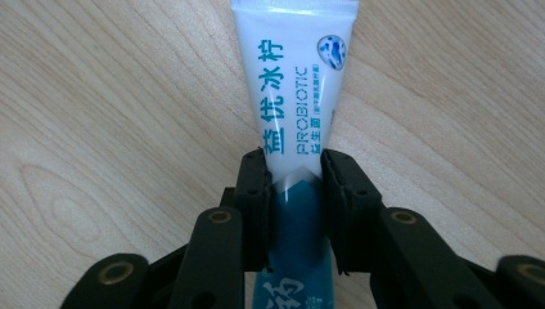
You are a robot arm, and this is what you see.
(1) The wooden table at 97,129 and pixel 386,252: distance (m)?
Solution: about 0.118 m
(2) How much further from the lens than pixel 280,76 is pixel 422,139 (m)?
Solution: about 0.028 m
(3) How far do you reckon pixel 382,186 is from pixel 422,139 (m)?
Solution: about 0.024 m
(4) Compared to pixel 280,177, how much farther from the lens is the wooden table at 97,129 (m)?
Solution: about 0.032 m
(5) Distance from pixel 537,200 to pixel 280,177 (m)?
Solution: about 0.106 m
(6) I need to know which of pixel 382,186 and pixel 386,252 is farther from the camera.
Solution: pixel 382,186
